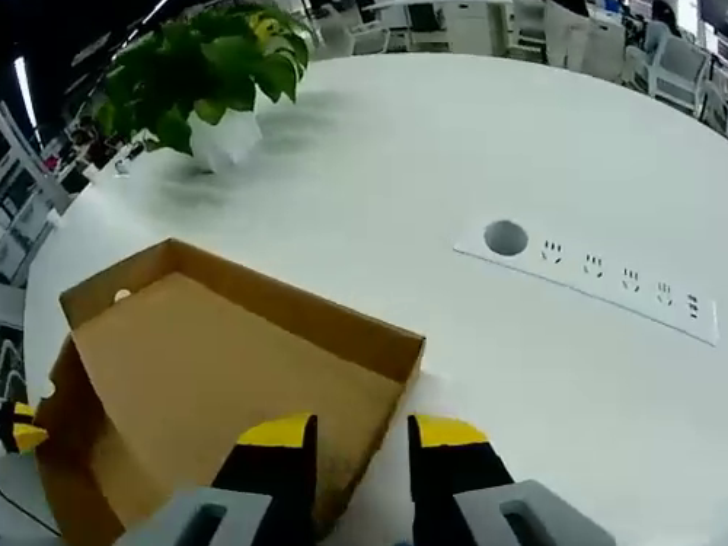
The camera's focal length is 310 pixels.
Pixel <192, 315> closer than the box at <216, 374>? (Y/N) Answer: N.
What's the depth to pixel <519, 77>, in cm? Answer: Around 45.8 centimetres.
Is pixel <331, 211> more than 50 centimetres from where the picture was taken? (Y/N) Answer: N.
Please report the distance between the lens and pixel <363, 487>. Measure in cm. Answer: Around 16.6 centimetres.
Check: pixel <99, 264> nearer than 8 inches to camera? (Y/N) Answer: N.
